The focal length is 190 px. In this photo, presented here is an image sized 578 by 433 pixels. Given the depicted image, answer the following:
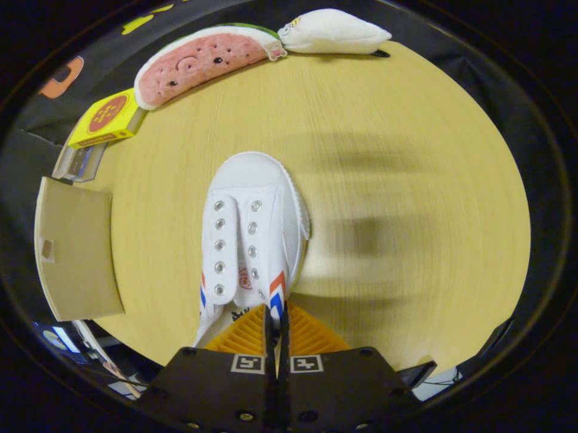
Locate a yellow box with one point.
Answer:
(107, 117)

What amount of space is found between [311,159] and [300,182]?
0.102ft

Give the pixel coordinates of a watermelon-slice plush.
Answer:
(205,62)

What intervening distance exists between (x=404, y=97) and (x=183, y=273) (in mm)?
388

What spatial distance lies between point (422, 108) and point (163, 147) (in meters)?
0.40

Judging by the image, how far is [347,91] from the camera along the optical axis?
200mm

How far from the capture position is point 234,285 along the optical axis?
128mm

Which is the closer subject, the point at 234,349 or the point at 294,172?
the point at 234,349

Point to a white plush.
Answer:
(334, 33)

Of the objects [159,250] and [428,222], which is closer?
[428,222]

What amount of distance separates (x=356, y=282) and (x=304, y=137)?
172 millimetres

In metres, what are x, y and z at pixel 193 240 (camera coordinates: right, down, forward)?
(-0.104, 0.030, 0.192)

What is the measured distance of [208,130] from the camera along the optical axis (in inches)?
9.04

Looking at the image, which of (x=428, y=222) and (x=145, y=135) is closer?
(x=428, y=222)

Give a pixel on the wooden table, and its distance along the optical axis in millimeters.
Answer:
[403, 150], 167 millimeters

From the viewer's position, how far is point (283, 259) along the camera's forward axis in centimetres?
13.3

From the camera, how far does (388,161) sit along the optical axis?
0.17 meters

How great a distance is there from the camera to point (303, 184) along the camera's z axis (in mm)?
181

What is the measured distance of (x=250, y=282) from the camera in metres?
0.14

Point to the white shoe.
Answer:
(253, 234)

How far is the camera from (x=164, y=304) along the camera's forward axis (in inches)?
7.24

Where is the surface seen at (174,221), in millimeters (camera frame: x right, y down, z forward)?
(-138, 5, 205)
